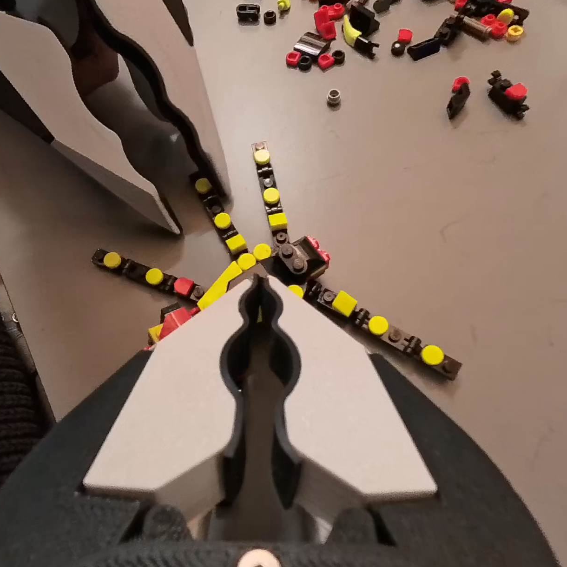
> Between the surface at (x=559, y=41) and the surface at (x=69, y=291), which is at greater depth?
The surface at (x=559, y=41).
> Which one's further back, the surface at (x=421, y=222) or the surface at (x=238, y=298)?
The surface at (x=421, y=222).
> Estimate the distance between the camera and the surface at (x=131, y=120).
~23 centimetres.
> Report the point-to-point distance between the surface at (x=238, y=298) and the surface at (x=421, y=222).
~11 centimetres.
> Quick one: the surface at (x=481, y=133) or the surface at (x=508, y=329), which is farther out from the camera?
The surface at (x=481, y=133).
